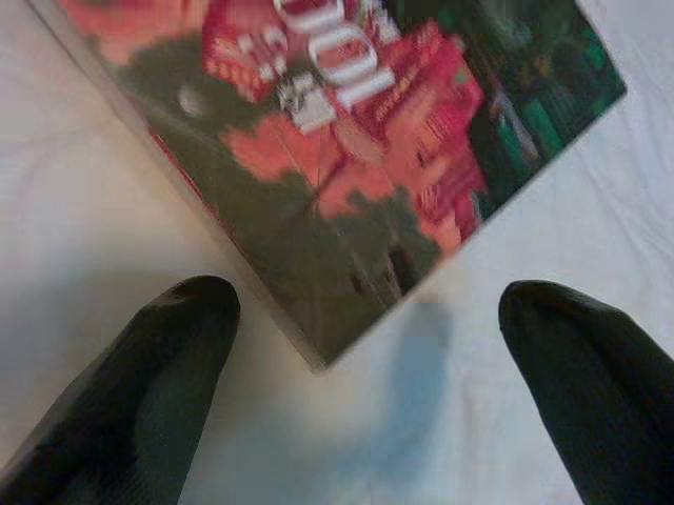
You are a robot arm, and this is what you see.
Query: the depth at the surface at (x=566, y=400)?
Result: 76 millimetres or so.
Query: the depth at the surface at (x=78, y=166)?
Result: 104 millimetres or so.
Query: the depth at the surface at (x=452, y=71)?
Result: 141 millimetres or so.
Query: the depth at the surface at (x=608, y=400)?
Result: 66 millimetres or so.
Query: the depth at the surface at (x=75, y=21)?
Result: 93 millimetres or so.
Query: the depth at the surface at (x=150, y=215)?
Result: 107 millimetres or so.
